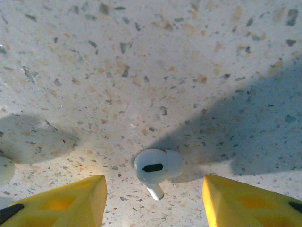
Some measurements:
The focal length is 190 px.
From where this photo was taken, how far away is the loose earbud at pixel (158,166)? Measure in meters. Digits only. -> 0.08
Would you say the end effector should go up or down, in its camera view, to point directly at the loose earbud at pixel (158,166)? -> up
